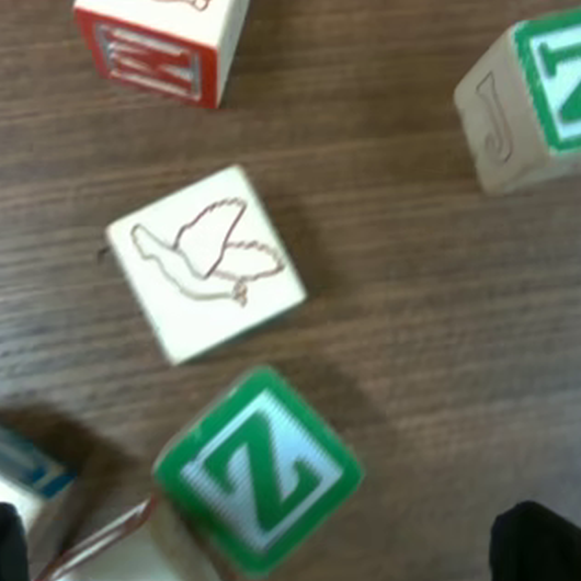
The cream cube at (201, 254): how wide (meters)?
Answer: 0.029 m
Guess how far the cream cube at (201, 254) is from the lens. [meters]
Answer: 0.115 m
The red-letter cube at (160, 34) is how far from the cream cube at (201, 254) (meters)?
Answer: 0.045 m
